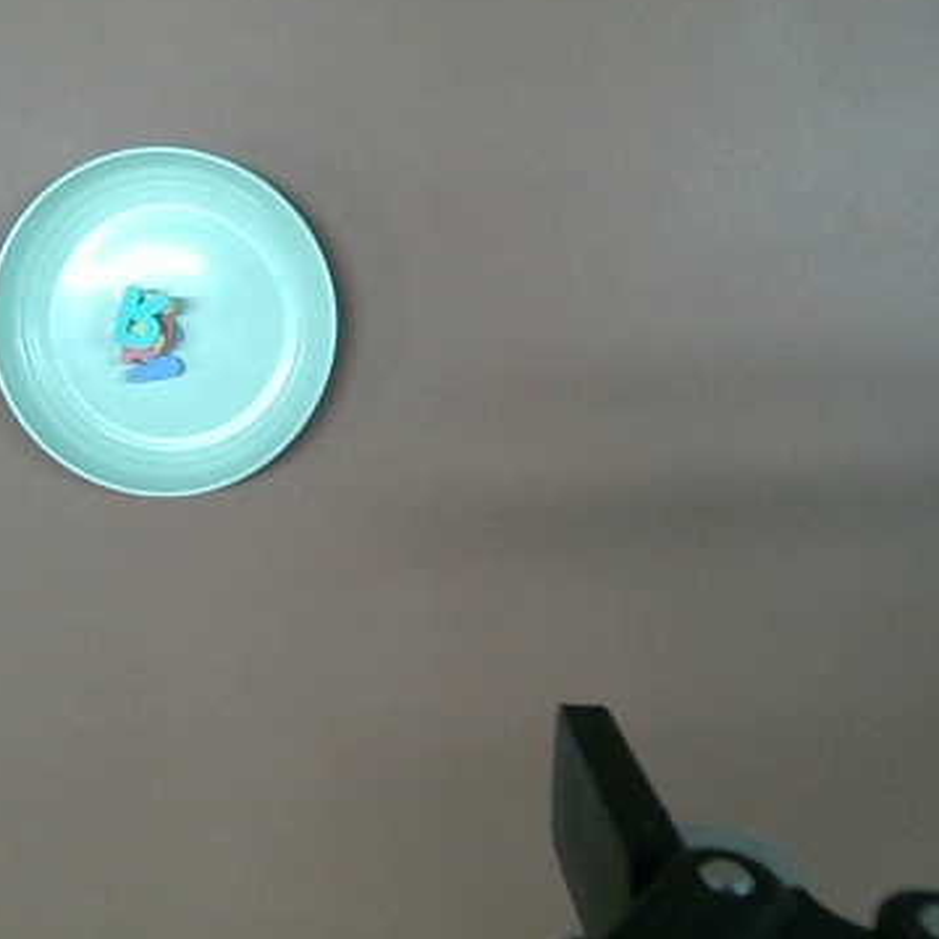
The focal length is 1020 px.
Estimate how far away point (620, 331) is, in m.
0.603
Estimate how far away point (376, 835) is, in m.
0.632
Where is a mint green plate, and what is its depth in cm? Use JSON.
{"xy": [177, 221], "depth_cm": 59.6}
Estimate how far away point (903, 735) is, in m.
0.624
